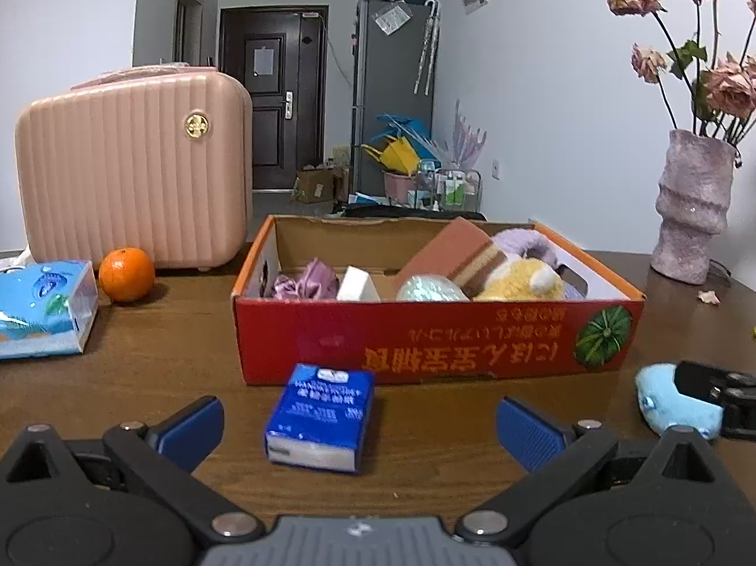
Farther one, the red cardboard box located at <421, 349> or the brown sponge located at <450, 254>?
The brown sponge
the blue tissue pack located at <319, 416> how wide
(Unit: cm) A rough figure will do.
~6 cm
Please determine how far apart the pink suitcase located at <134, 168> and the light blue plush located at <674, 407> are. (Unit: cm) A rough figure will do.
~55 cm
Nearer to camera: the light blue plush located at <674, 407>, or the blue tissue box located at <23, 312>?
The light blue plush
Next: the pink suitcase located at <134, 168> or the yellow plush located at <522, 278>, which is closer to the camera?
The yellow plush
